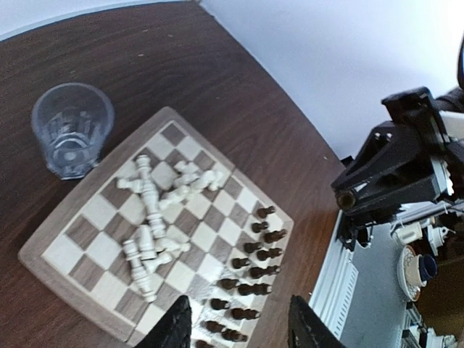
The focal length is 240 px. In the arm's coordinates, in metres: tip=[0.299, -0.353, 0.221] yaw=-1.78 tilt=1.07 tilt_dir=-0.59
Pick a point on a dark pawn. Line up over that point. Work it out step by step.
Dark pawn: at (257, 226)
Spot straight below the gripper: (143, 302)
Gap right in the picture ≈ 0.149 m
Gap up in the picture ≈ 0.118 m
Picture right, in the arm's axes = (cos(yaw), sin(yaw)) = (cos(-1.78), sin(-1.78)) = (-0.208, -0.978)
Picture up, in the arm's axes = (-sin(yaw), cos(yaw)) = (0.978, -0.208)
Move = gap right × picture right + gap up × picture up = 0.149 × (-0.208, -0.978) + 0.118 × (0.978, -0.208) = (0.084, -0.170) m
New position = tip + move = (0.299, -0.353) + (0.084, -0.170) = (0.383, -0.523) m
Distance to move = √(0.084² + (-0.170)²) = 0.190 m
Already lined up (within 0.02 m)? 0.190 ≥ 0.02, so no
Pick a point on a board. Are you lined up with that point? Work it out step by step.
Board: at (73, 253)
Spot straight below the gripper: (143, 302)
Gap right in the picture ≈ -0.082 m
Gap up in the picture ≈ 0.037 m
Picture right, in the arm's axes = (cos(yaw), sin(yaw)) = (cos(-1.78), sin(-1.78)) = (-0.208, -0.978)
Picture up, in the arm's axes = (-sin(yaw), cos(yaw)) = (0.978, -0.208)
Move = gap right × picture right + gap up × picture up = -0.082 × (-0.208, -0.978) + 0.037 × (0.978, -0.208) = (0.053, 0.073) m
New position = tip + move = (0.299, -0.353) + (0.053, 0.073) = (0.352, -0.280) m
Distance to move = √(0.053² + 0.073²) = 0.090 m
Lined up (within 0.02 m)? 0.090 ≥ 0.02, so no
